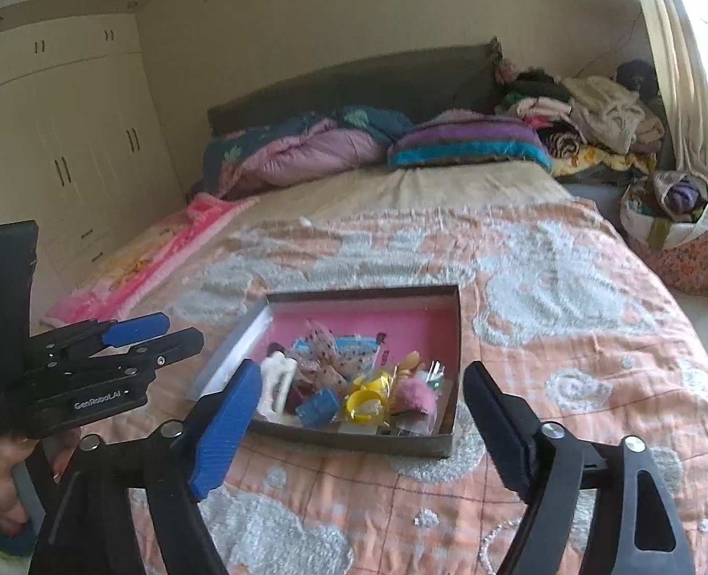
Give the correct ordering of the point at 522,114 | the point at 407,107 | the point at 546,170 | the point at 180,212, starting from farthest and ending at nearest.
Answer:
the point at 407,107, the point at 180,212, the point at 522,114, the point at 546,170

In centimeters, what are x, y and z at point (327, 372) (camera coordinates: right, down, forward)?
(-2.9, 9.2, 33.3)

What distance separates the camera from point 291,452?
283 mm

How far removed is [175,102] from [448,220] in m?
2.84

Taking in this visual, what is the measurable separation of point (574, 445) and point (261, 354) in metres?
0.41

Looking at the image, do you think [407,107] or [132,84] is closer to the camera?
[407,107]

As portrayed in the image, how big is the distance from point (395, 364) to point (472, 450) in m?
0.12

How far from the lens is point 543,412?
0.25 m

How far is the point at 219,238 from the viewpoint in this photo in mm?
966

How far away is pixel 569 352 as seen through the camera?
0.963 ft

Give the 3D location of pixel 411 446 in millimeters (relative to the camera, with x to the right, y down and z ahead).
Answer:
(48, 136, 242)

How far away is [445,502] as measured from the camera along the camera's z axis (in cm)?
20.7

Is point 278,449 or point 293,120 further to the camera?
point 293,120

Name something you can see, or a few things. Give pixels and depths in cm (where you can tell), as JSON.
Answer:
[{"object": "dotted tulle bow", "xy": [329, 358], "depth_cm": 35.0}, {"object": "pink floor", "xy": [365, 319], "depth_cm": 43.8}, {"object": "cloth bag", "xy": [674, 234]}, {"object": "small blue box", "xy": [320, 405], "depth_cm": 28.7}]

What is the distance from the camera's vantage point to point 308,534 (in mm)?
209

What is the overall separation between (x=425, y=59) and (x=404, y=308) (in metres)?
1.95

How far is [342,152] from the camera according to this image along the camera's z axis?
128.1cm

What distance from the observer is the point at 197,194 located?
135.8cm
